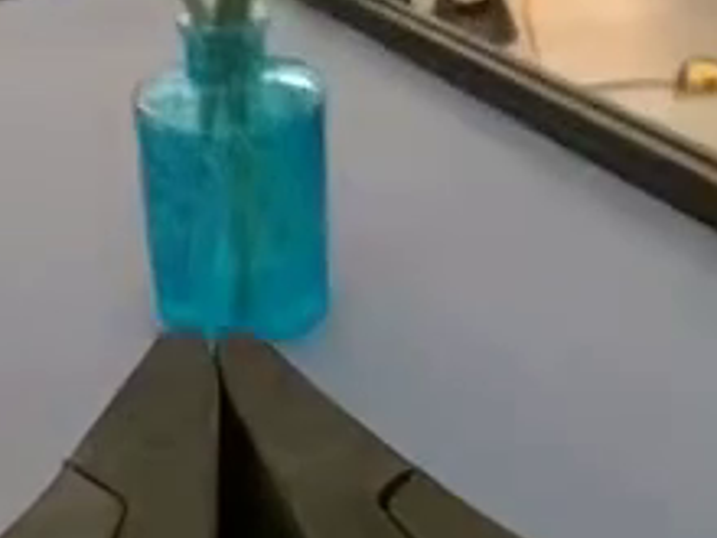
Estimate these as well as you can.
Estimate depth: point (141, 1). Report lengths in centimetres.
Roughly 70.0 centimetres
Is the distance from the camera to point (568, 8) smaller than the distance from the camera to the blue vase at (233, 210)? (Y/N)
N
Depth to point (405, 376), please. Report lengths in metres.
Roughly 0.367 metres
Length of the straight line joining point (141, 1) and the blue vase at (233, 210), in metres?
Roughly 0.398 metres
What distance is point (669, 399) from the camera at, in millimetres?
Roughly 360 millimetres
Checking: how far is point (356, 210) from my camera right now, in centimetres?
Roughly 46.1 centimetres
